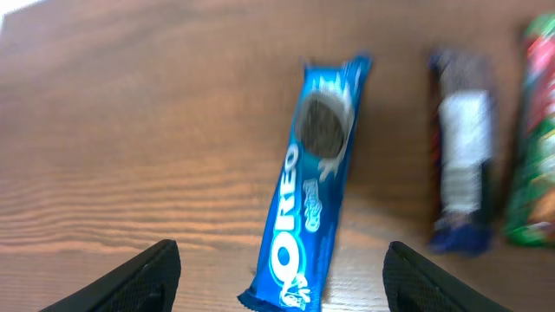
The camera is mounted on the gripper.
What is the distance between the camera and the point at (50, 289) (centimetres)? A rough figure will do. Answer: I'd estimate 28 cm.
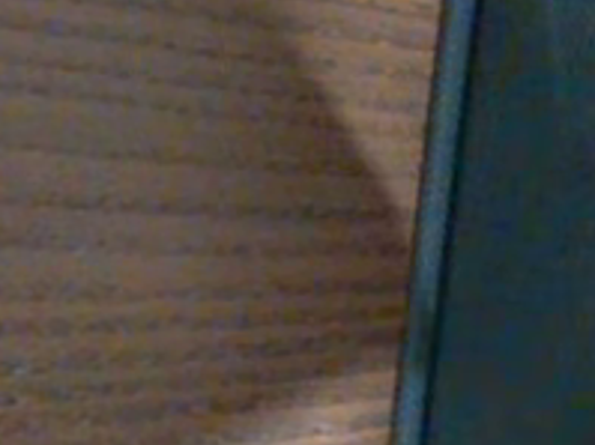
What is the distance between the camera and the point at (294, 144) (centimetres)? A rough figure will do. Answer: I'd estimate 11 cm.
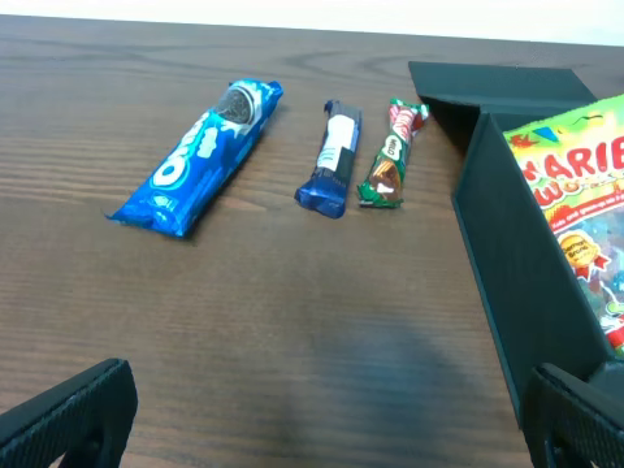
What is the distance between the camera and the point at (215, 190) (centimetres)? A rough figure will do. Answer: I'd estimate 31 cm.
